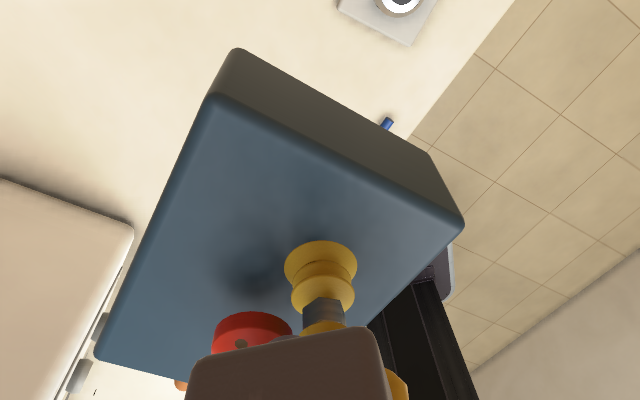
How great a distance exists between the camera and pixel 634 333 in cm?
177.1

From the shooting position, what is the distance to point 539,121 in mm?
1484

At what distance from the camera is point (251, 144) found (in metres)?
0.11

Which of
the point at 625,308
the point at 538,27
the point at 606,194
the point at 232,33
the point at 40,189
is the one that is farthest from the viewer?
the point at 625,308

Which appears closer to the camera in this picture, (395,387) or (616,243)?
(395,387)

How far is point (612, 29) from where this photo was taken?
4.280ft

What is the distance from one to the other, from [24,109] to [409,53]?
438 millimetres

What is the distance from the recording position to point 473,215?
1730mm

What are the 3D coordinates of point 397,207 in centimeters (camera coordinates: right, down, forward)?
(2.4, 0.2, 12.0)

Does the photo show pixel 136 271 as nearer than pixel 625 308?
Yes

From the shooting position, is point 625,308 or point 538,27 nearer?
point 538,27

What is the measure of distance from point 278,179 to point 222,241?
0.03m

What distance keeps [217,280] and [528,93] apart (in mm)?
1558

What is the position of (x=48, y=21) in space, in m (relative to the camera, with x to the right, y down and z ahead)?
(-0.274, -0.180, 0.398)

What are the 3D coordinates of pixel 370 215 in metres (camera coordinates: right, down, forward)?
(0.016, 0.005, 0.122)

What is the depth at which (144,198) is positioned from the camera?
526 millimetres

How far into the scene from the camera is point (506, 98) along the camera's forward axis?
1425mm

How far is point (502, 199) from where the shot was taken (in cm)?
168.8

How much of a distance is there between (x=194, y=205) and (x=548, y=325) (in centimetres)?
248.0

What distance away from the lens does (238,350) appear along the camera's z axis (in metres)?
0.07

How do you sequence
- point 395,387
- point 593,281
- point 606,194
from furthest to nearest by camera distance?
point 593,281
point 606,194
point 395,387

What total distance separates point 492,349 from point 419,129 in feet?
5.11

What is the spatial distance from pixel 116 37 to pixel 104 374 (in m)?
0.64
